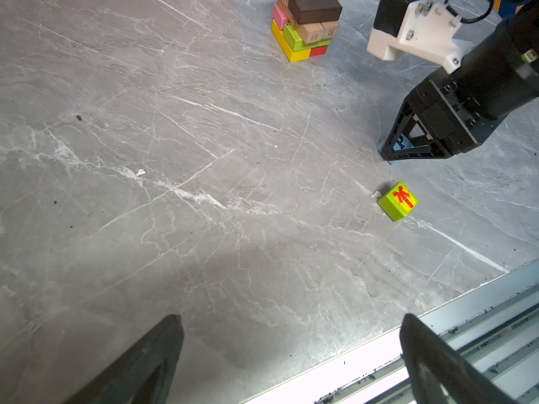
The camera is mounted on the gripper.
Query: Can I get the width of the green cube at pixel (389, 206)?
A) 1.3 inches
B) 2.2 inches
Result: A
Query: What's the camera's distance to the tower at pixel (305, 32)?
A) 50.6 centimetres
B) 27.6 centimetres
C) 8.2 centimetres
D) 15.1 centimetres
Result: B
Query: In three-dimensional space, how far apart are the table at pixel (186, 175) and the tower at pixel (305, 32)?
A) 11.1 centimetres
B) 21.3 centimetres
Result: B
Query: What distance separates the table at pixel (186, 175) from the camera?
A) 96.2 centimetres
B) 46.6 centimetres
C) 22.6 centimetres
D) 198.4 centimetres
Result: C
